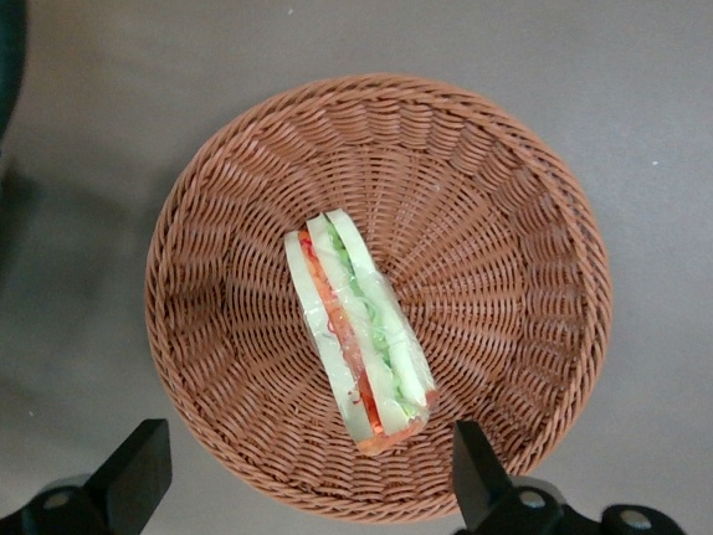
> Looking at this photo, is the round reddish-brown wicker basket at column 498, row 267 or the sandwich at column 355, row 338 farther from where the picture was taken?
The round reddish-brown wicker basket is more distant.
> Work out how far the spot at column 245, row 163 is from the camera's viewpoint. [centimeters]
That's 30.7cm.
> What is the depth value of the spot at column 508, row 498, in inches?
The spot at column 508, row 498 sits about 4.1in away.
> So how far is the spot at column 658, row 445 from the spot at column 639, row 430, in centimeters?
Roughly 2.0cm in a straight line.
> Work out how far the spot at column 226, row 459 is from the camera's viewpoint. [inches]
The camera is 13.0in from the spot at column 226, row 459.
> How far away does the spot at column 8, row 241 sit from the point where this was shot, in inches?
Roughly 14.5in from the viewpoint.
